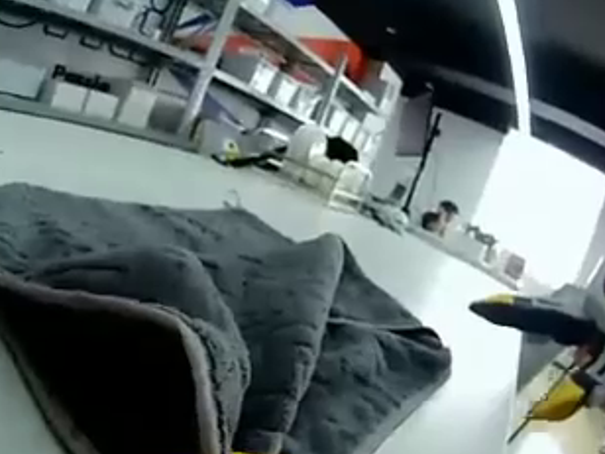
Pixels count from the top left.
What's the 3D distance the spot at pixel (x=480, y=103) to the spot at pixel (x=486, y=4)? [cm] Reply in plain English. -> That's roughly 285cm.
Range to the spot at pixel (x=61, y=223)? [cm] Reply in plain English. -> Roughly 26cm.
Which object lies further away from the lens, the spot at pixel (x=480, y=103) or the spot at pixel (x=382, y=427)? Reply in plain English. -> The spot at pixel (x=480, y=103).
